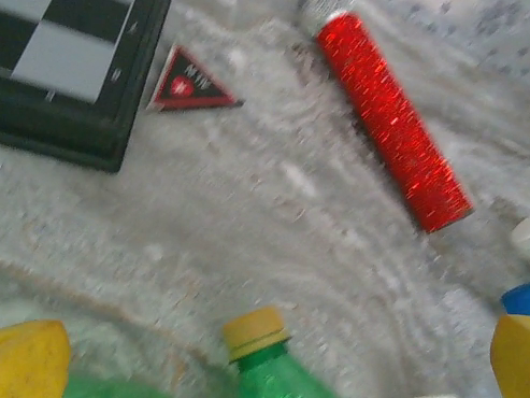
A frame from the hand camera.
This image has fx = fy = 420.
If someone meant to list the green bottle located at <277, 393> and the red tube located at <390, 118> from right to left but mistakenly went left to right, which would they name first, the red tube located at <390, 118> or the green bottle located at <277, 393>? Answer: the green bottle
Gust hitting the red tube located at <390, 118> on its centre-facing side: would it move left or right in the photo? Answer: right
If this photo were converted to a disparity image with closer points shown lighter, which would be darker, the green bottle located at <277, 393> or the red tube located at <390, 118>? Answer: the red tube
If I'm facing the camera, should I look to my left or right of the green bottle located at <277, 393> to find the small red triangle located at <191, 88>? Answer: right
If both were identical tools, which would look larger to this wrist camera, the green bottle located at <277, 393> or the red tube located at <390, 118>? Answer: the green bottle
